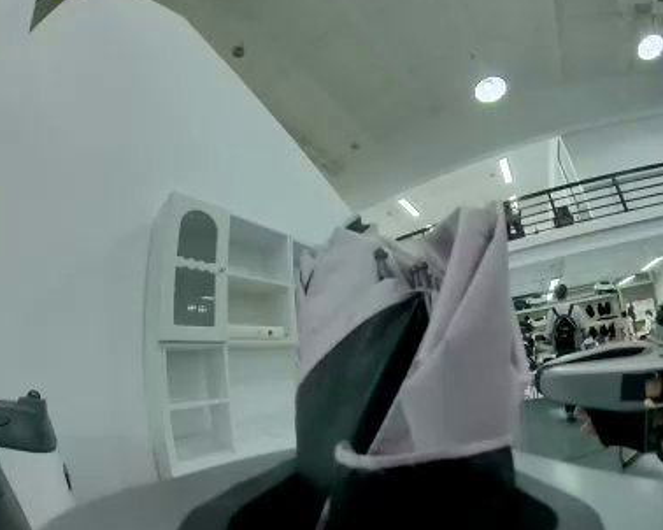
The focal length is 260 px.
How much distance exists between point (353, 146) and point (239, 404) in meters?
5.005

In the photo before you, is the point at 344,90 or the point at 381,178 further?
the point at 381,178

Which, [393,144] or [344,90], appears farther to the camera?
[393,144]

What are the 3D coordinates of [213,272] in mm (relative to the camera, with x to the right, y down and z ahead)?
(-527, 24, 1175)

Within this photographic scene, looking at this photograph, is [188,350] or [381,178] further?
[381,178]

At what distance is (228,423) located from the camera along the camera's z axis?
1.003 m

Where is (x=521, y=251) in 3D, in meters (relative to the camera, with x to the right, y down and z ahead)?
(3.039, -0.323, 3.643)

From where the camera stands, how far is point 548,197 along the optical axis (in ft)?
12.186

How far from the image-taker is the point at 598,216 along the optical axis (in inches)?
115.07

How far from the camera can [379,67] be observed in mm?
3700

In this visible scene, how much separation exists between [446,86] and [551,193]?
8.353ft

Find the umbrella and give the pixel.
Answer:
(420, 336)

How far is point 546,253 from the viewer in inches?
135.09

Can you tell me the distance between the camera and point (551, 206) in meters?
3.578

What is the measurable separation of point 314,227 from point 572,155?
497.5cm

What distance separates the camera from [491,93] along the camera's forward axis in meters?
3.457

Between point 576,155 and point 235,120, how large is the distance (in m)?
5.384

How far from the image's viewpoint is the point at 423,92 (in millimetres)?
3928
